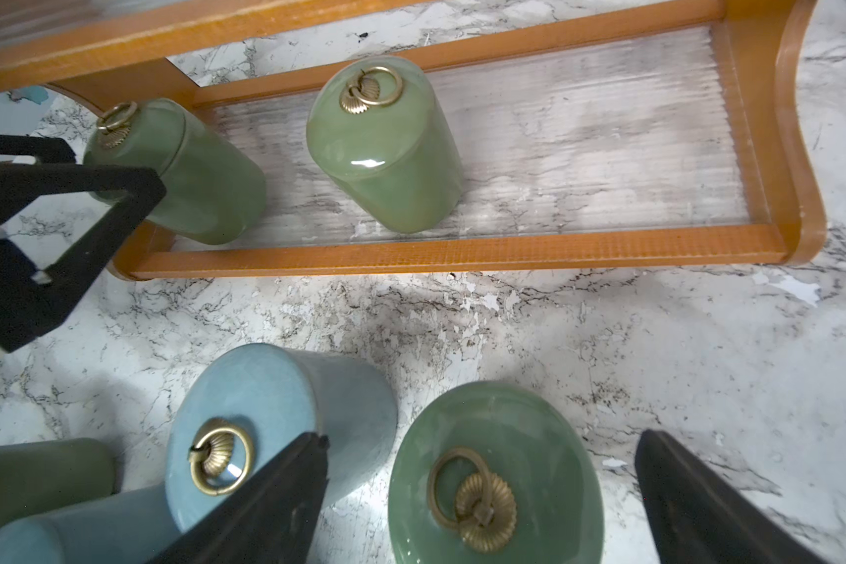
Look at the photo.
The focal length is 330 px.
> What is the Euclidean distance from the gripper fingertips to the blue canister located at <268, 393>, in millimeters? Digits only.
99
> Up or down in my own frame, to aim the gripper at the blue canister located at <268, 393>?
down
